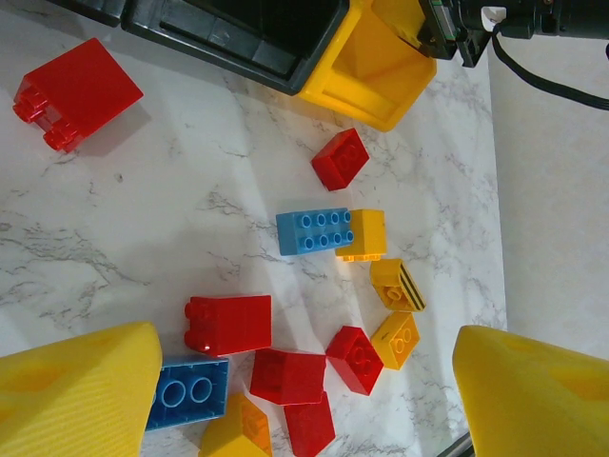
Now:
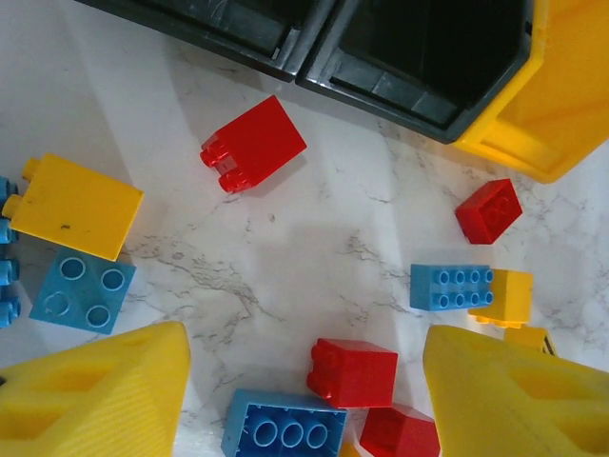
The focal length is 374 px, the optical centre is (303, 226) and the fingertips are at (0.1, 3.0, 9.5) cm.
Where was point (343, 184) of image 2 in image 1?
[195, 139]
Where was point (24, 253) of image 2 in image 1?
out of view
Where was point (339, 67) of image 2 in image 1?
[167, 10]
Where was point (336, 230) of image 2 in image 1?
[193, 187]
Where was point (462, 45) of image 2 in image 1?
out of view
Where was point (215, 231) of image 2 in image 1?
[50, 196]
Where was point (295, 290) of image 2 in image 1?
[157, 251]
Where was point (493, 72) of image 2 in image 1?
[322, 22]
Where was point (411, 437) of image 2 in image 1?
[295, 372]
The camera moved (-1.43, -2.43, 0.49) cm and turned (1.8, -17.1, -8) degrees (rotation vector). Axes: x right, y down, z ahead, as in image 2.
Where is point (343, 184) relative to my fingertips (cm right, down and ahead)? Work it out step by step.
In image 1: (195, 139)
Lens distortion: small
Corrected for the turn = (195, 139) rotated by (-1.8, 17.1, 8) degrees = (321, 148)
Parallax in y = 148 − 184 = -36 px
Pixels from centre = 148 − 226 = -78 px
Depth = (focal length × move down − pixels from centre × move ahead) / parallax = (374 × (-2.43) − (-78) × 0.49) / (-36) = (-908.82 − (-38.22)) / (-36) = -870.6 / (-36) = 24.2 cm
Right of the camera = (x − centre x) × depth / focal length = (343 − 303) × 24.2 / 374 = 2.6 cm
Down from the camera = (y − centre y) × depth / focal length = (184 − 226) × 24.2 / 374 = -2.7 cm
From the fingertips = (right, down, depth) − fingertips = (2.6, -2.7, 24.2) − (0.1, 3.0, 9.5) = (2.5, -5.7, 14.7) cm
Between the fingers? no
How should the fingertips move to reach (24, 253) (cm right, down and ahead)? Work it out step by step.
In image 1: out of view, so can't triangulate
Estimated depth ≈ 16.3 cm
Right of the camera = (x − centre x) × depth / focal length = (24 − 303) × 16.3 / 374 = -12.2 cm
Down from the camera = (y − centre y) × depth / focal length = (253 − 226) × 16.3 / 374 = 1.2 cm
From the fingertips = (right, down, depth) − fingertips = (-12.2, 1.2, 16.3) − (0.1, 3.0, 9.5) = (-12.3, -1.8, 6.8) cm
Between the fingers? no
